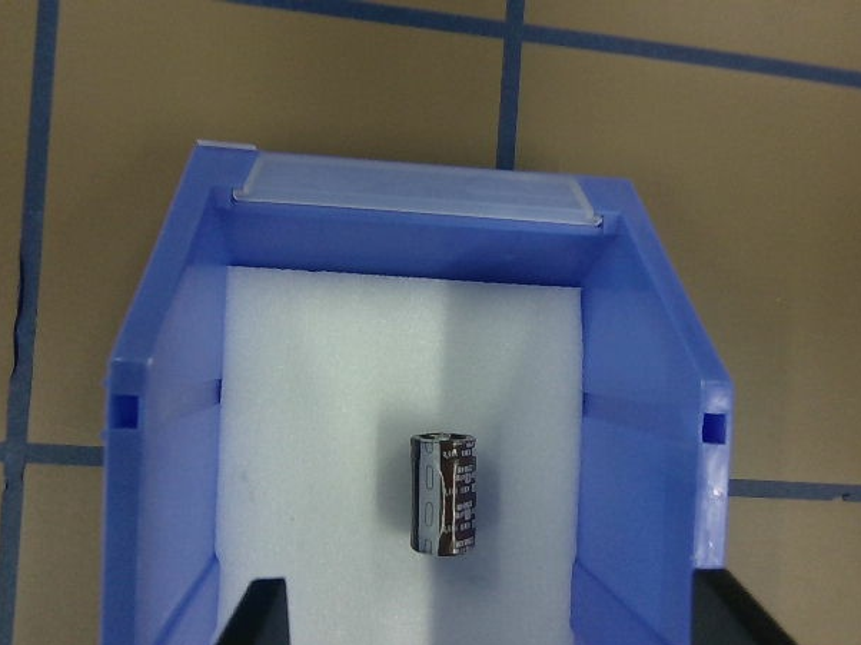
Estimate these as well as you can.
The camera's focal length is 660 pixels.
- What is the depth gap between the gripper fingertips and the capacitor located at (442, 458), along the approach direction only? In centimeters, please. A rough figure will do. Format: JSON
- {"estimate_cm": 14}
